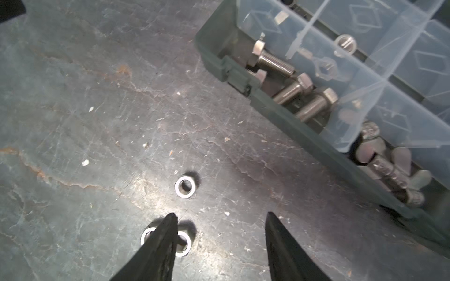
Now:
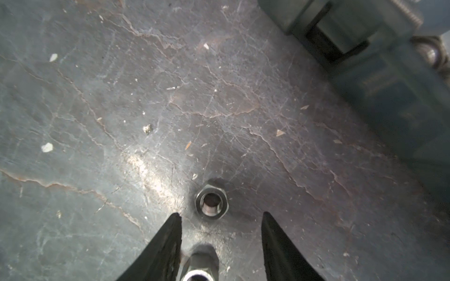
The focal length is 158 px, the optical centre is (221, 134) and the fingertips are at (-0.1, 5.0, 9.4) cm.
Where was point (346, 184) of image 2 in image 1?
[273, 168]
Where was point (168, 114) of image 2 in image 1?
[157, 135]
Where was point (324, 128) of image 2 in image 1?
[254, 134]
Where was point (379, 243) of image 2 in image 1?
[302, 207]
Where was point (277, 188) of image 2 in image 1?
[229, 175]
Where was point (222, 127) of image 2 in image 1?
[191, 139]
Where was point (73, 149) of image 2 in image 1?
[101, 162]
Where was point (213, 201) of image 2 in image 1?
[187, 186]
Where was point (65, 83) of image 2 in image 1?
[97, 123]
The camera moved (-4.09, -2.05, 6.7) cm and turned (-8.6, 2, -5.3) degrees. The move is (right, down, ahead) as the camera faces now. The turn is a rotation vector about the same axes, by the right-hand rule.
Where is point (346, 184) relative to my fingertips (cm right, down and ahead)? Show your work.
Match in image 1: (273, 168)
Lens distortion: small
Corrected for the turn = (273, 168) rotated by (8.6, -2, 5.3) degrees = (264, 148)
Disparity in x = 264 - 346 = -82 px
Pixels from centre = 264 - 221 = 43 px
Depth = (focal length * move right - pixels from centre * move ahead) / disparity = (158 * (-4.09) - 43 * 6.7) / (-82) = (-646.22 - 288.1) / (-82) = -934.32 / (-82) = 11.4 cm
Right of the camera: about 9.1 cm
Down from the camera: about 3.4 cm
Offset = (right, down, depth) - fingertips = (9.1, 3.4, 11.4) - (-0.1, 5.0, 9.4) = (9.2, -1.6, 2.0) cm
Between the fingers? no
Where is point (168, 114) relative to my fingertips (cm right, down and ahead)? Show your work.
Match in image 1: (157, 135)
Lens distortion: small
Corrected for the turn = (157, 135) rotated by (8.6, -2, 5.3) degrees = (151, 105)
Disparity in x = 151 - 168 = -17 px
Pixels from centre = 151 - 221 = -70 px
Depth = (focal length * move right - pixels from centre * move ahead) / disparity = (158 * (-4.09) - (-70) * 6.7) / (-17) = (-646.22 - (-469)) / (-17) = -177.22 / (-17) = 10.4 cm
Right of the camera = (x - centre x) * depth / focal length = (168 - 221) * 10.4 / 158 = -3.5 cm
Down from the camera = (y - centre y) * depth / focal length = (114 - 134) * 10.4 / 158 = -1.3 cm
Offset = (right, down, depth) - fingertips = (-3.5, -1.3, 10.4) - (-0.1, 5.0, 9.4) = (-3.4, -6.3, 1.0) cm
Between the fingers? no
